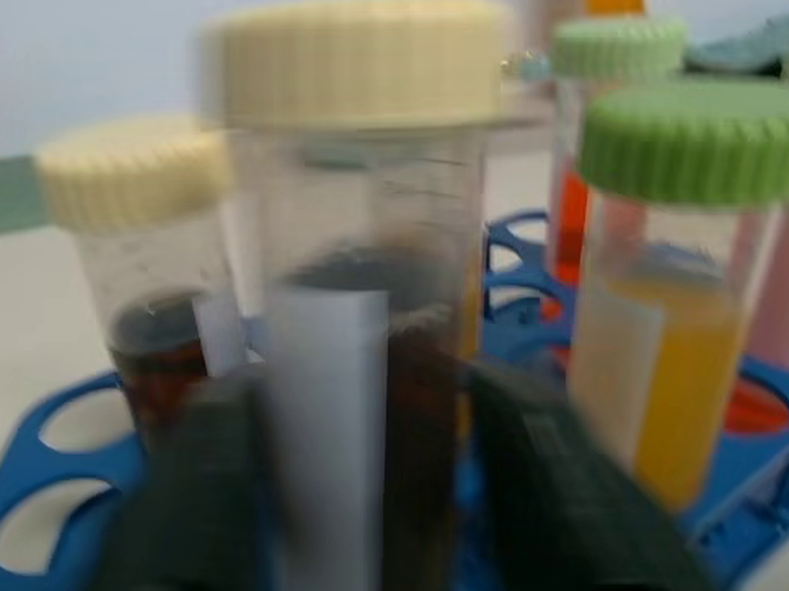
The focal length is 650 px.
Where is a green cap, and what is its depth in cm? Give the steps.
Location: (625, 48)
Endpoints: (551, 48), (683, 48)
Size in the image = 683 - 551 = 132 px
True size: about 3.3 cm
Depth = focal length * true size / size in the image = 650 * 3.3 / 132 = 16.2 cm
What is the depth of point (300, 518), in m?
0.091
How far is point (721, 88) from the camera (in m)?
0.101
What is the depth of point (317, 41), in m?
0.067
